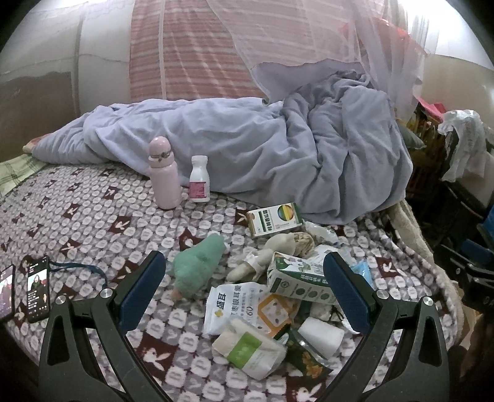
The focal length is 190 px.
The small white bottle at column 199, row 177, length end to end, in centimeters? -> Best guess, 10.9cm.
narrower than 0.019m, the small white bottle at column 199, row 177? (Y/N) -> N
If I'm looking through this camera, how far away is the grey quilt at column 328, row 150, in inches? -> About 14.2in from the camera.
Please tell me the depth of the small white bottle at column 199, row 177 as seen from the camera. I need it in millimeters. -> About 424mm from the camera.
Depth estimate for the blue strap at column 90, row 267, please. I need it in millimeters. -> 246mm.
